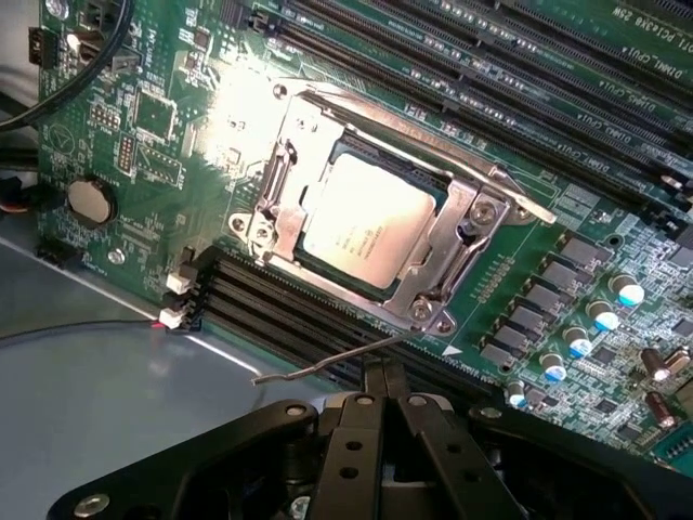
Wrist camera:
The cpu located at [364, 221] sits 155 millimeters from the camera.
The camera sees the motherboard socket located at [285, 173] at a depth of 155 millimeters.
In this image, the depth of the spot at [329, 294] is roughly 180 millimeters.
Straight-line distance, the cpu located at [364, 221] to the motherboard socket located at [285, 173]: 34 millimeters.
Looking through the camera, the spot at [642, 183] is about 132 millimeters away.
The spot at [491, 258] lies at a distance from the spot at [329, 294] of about 66 millimeters.
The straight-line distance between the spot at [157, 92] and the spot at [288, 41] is 57 millimeters.
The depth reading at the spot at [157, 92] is 160 millimeters.
